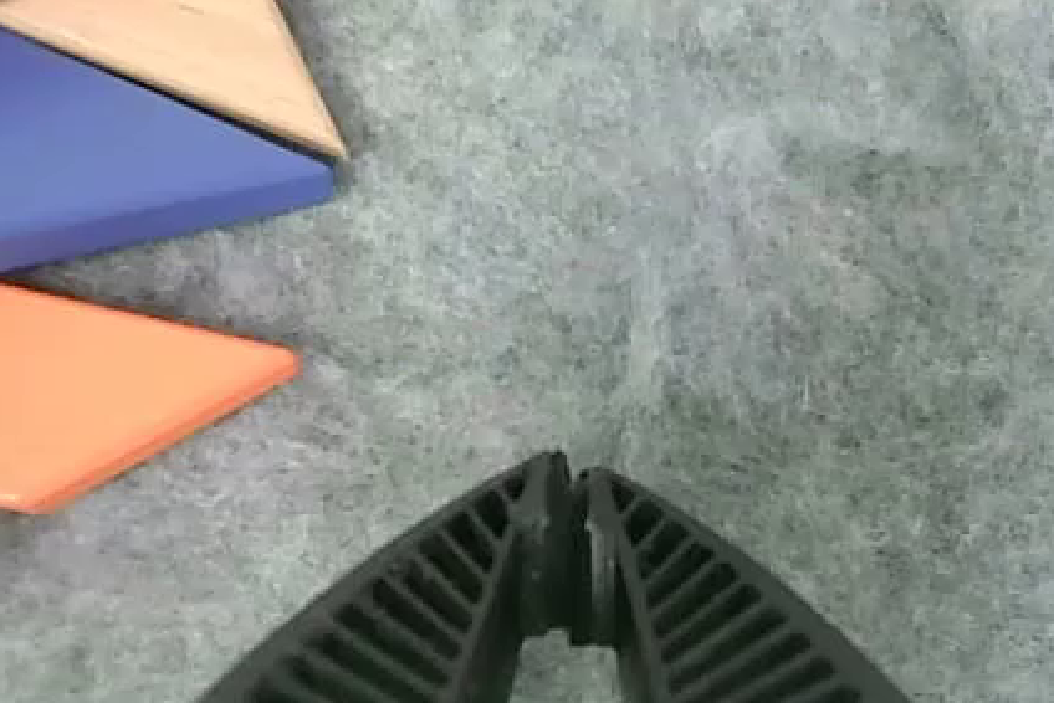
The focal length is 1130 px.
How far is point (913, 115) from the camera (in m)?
0.172
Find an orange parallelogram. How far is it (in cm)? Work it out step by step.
Location: (36, 388)
Edges: (30, 513), (76, 301)
Size in pixels = sqrt((76 - 30)^2 + (513 - 301)^2) = 217 px
Real size: about 2.5 cm
Depth = focal length * real size / size in pixels = 1130 * 2.5 / 217 = 13.0 cm
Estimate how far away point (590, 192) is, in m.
0.159
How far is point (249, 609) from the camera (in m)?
0.138
